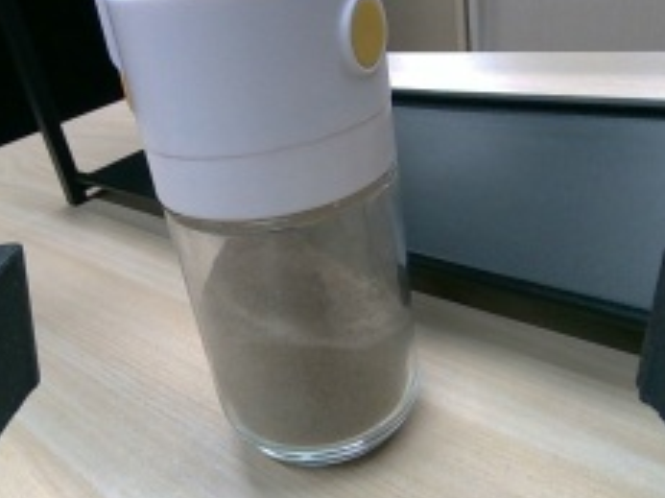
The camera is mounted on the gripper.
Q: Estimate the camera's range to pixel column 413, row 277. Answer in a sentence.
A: It's roughly 27.5 centimetres from the lens.
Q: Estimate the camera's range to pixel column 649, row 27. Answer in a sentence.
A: It's roughly 144.3 centimetres from the lens.
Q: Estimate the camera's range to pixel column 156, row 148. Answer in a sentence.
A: It's roughly 14.1 centimetres from the lens.
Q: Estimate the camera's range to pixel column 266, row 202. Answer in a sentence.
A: It's roughly 14.0 centimetres from the lens.
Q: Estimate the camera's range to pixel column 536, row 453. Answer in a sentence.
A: It's roughly 18.5 centimetres from the lens.
